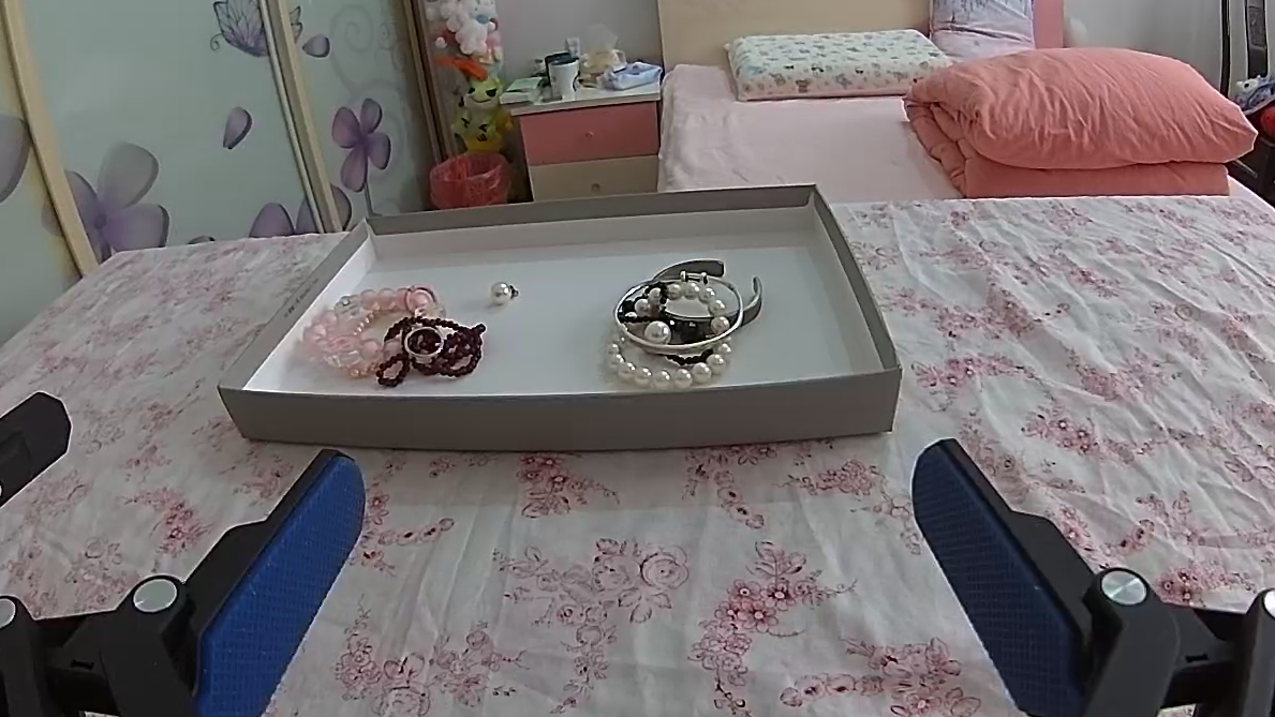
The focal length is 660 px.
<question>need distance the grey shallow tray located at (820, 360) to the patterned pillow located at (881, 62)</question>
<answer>Looks like 1635 millimeters.</answer>
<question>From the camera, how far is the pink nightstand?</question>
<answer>The camera is 2018 millimeters from the pink nightstand.</answer>
